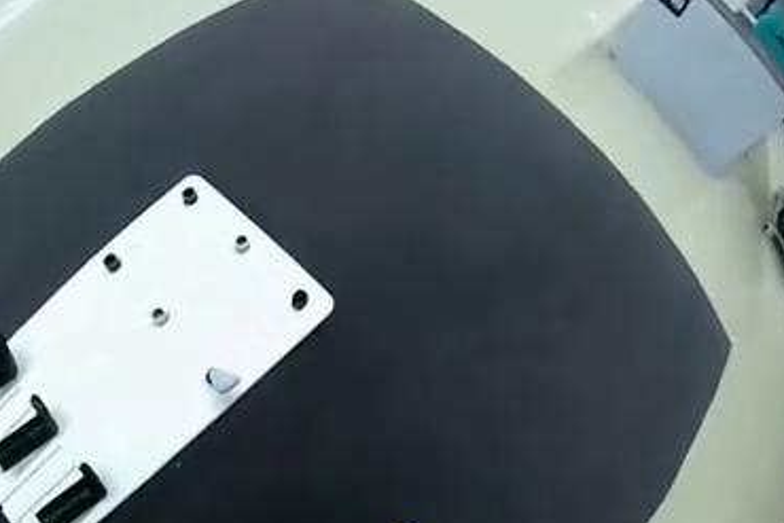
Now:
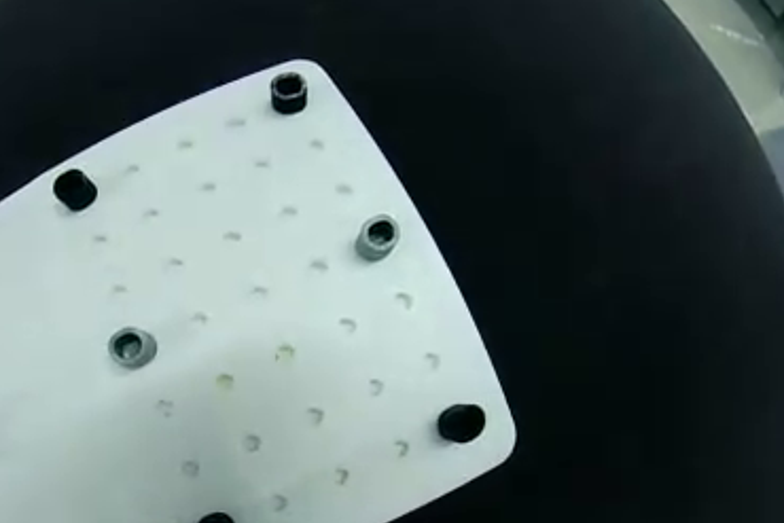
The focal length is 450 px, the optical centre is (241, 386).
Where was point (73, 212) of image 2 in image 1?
[113, 274]
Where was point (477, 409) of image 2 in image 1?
[302, 291]
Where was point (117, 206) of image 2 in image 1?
[133, 266]
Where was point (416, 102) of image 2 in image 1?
[247, 177]
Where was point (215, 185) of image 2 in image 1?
[172, 245]
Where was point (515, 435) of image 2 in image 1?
[332, 299]
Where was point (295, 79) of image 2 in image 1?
[191, 189]
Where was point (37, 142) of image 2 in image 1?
[79, 248]
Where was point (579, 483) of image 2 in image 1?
[382, 310]
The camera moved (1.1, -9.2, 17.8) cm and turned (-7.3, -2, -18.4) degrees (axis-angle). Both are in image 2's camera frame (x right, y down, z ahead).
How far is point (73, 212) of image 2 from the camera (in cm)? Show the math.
In image 1: (113, 274)
Lens distortion: too large to triangulate
Depth ≈ 14.2 cm
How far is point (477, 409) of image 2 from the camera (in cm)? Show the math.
In image 1: (302, 291)
Lens distortion: too large to triangulate
Depth ≈ 11.5 cm
